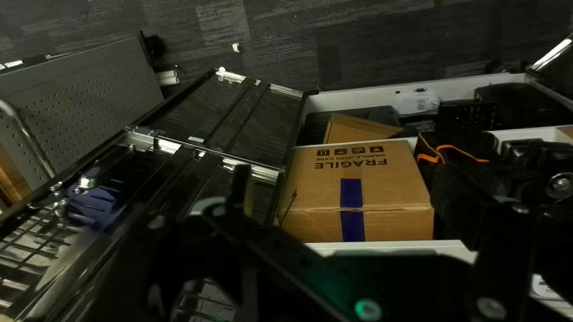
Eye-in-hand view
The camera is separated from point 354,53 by 141.7 centimeters.
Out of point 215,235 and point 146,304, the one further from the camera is point 215,235.
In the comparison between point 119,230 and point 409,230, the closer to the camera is point 119,230.
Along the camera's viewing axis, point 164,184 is 69.8 centimeters out.
